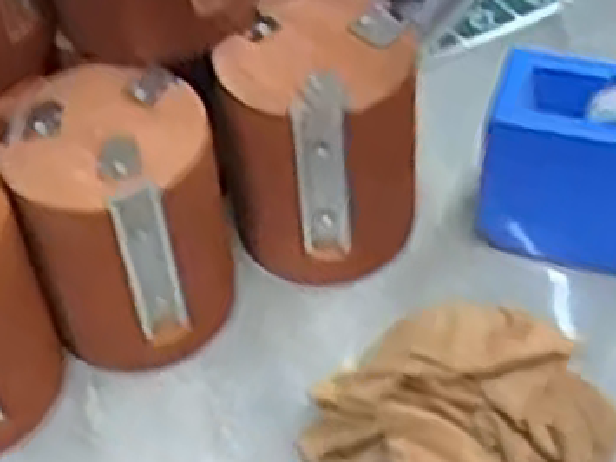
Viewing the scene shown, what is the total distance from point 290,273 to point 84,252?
0.112m

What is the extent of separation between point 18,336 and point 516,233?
0.693 feet

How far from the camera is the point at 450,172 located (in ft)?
1.860

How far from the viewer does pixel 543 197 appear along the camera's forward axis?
509mm

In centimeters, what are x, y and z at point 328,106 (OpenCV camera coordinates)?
(0.8, -4.6, 45.9)

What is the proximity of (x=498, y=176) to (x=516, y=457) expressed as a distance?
0.126 meters

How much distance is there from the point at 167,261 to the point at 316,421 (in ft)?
0.276

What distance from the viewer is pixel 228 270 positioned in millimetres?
519

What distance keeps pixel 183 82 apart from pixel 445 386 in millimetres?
150

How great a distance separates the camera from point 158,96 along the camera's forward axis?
0.469 metres

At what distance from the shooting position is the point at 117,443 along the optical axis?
48.5cm

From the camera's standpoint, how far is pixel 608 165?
486 millimetres

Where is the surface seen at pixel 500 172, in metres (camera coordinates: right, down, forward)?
(0.079, -0.024, 0.509)

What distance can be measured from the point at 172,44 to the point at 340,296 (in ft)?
0.419

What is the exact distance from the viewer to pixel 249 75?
0.469 meters

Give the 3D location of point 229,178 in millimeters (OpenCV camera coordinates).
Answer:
(-32, -22, 509)

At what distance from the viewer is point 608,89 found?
0.490 m

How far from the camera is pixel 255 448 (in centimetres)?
47.7
